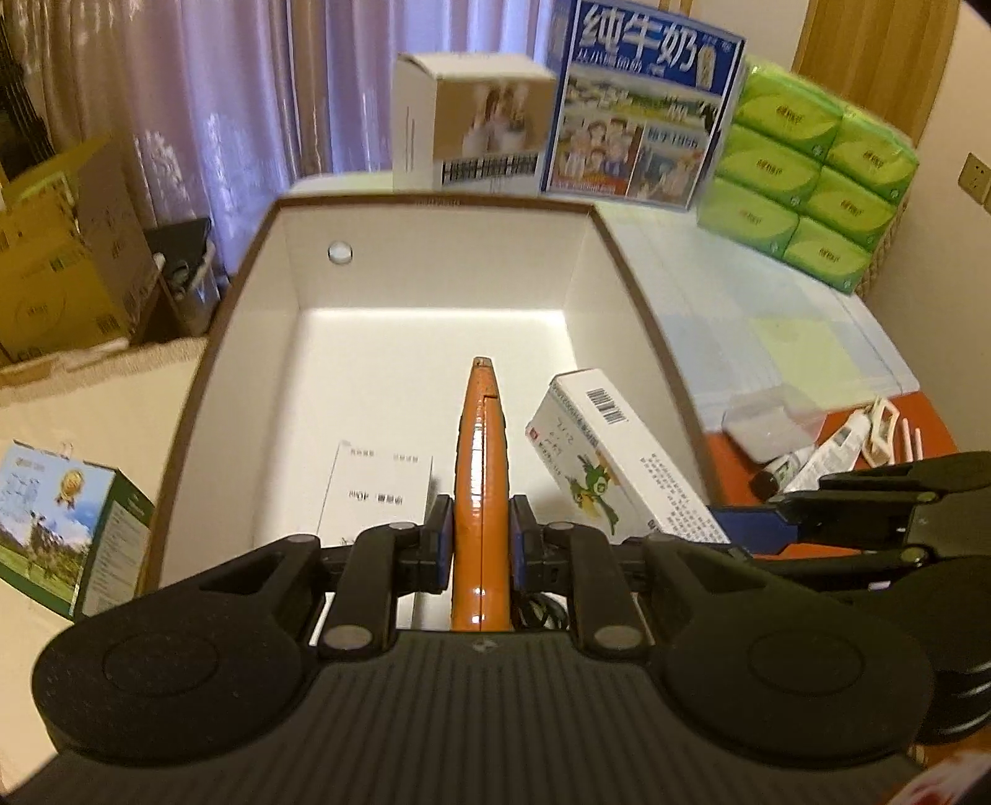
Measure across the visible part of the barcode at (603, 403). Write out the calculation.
True size ≈ 1.8 cm
Edge pixels: (593, 389), (618, 422)
Size in pixels = √((618 − 593)² + (422 − 389)²) = 41 px
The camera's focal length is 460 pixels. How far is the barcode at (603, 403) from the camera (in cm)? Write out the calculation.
Depth = focal length × true size ÷ size in pixels = 460 × 1.8 ÷ 41 = 20.2 cm
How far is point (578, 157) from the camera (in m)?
0.527
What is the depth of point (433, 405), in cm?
34.2
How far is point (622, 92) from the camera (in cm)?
45.2
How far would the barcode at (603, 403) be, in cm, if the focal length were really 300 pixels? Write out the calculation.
Depth = focal length × true size ÷ size in pixels = 300 × 1.8 ÷ 41 = 13.2 cm
